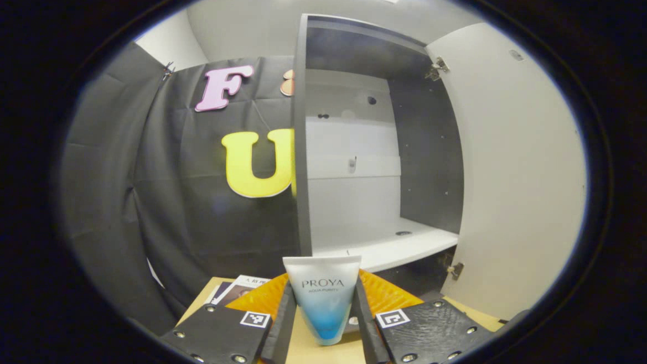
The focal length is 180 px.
the tube @ x=323, y=301 depth from viewpoint: 10.1 cm
d(the surface at x=460, y=233, the cabinet @ x=356, y=150): 44.5 cm
the cabinet @ x=356, y=150 range from camera: 59.6 cm
